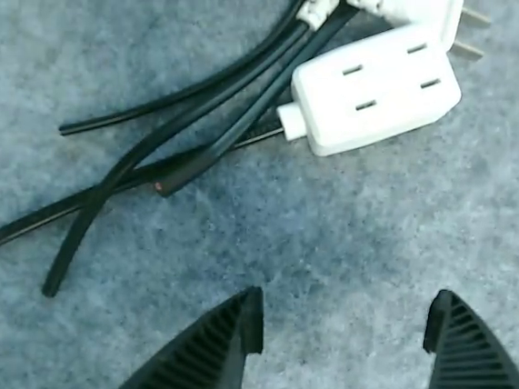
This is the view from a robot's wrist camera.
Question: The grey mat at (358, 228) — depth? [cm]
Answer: 14.6 cm

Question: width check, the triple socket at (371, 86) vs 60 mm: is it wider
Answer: No

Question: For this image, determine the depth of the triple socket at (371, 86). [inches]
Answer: 5.1 in

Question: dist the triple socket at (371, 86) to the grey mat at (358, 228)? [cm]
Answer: 4.8 cm

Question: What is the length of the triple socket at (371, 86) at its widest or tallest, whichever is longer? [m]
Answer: 0.057 m

